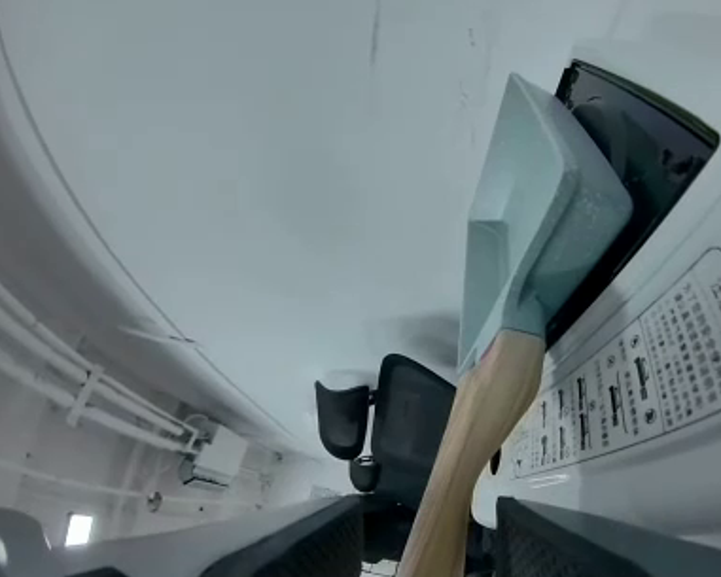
- Depth estimate for the surface at (335, 146), please. Use cm. Number only.
= 54.6
- Depth estimate for the surface at (347, 402), please. Use cm. Number only.
= 82.9
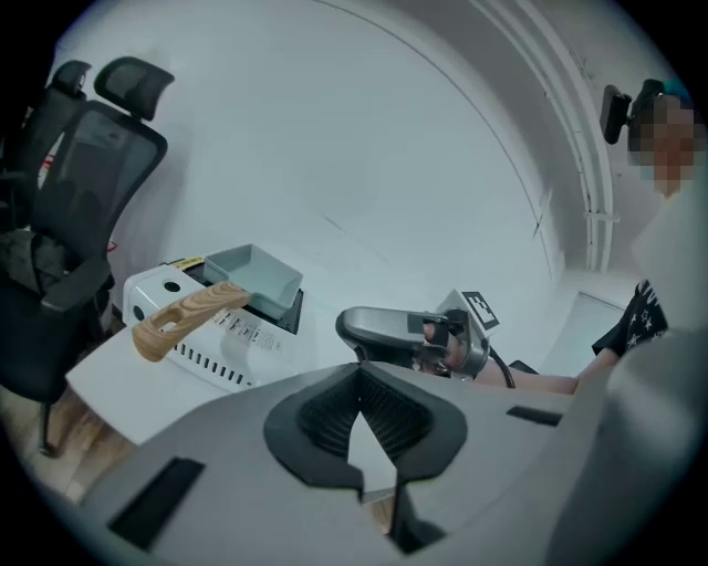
- Depth estimate for the surface at (453, 247), please. Use cm. Number only.
= 78.5
- Depth estimate for the surface at (294, 177), please. Use cm. Number only.
= 54.6
